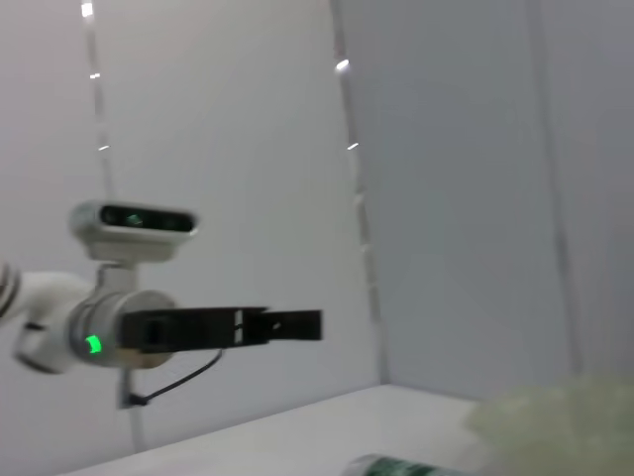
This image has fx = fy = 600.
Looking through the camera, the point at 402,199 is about 36 inches away.
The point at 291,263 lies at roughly 38 inches from the camera.
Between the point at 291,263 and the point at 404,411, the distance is 11 inches.
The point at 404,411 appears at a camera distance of 33 inches.
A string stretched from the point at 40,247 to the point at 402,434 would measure 21 inches.
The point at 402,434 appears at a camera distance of 29 inches.
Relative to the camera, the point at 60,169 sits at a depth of 32 inches.
